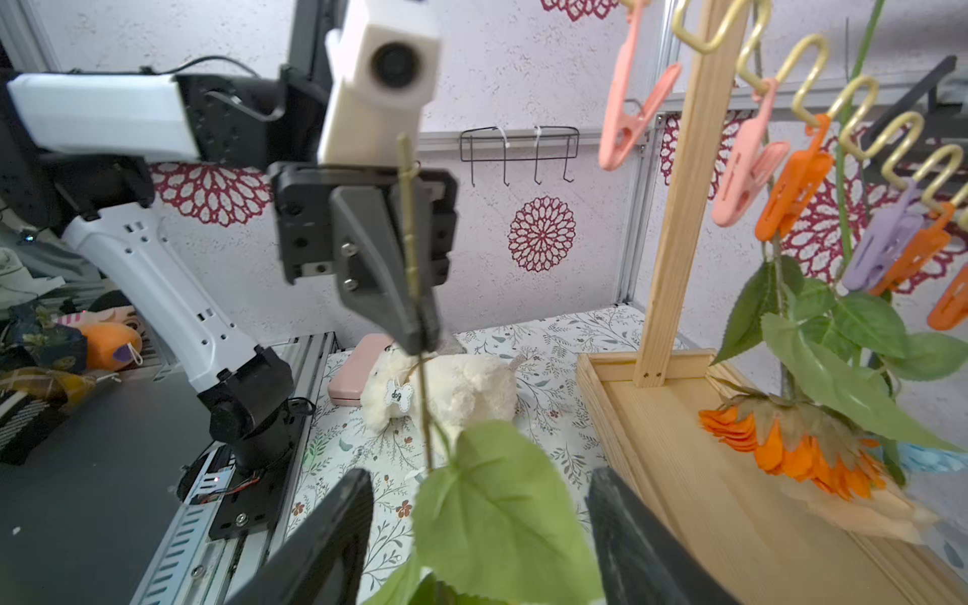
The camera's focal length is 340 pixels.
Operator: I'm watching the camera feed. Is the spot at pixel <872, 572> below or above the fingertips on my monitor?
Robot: Below.
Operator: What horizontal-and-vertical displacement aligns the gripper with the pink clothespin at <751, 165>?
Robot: Right 16.4 cm and up 6.3 cm.
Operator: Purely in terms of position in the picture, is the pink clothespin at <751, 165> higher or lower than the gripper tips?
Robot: Higher.
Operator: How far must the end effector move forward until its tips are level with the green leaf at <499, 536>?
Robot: 2.8 cm.
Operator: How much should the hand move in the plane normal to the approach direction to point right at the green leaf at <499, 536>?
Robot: Right 0.8 cm and down 7.0 cm.
